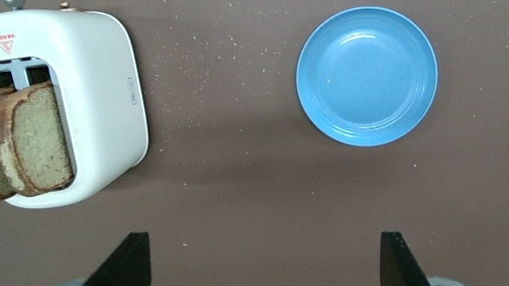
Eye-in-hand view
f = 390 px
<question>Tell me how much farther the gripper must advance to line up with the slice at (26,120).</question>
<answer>about 21.5 centimetres</answer>
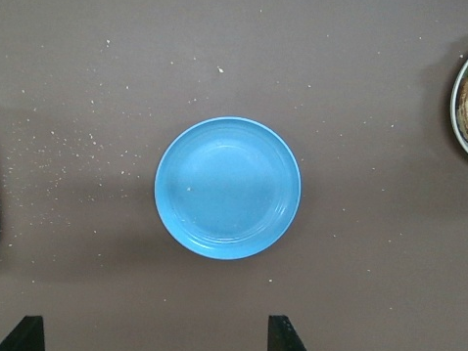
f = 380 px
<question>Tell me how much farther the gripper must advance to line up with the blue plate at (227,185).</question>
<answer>about 37.0 centimetres</answer>
